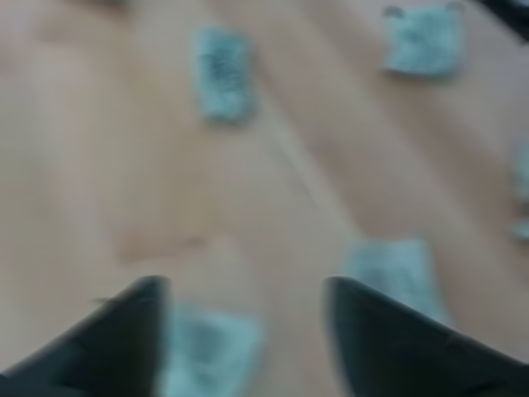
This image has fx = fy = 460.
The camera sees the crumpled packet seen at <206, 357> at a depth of fifteen centimetres.
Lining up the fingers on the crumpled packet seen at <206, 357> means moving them one centimetre to the left and four centimetres down.
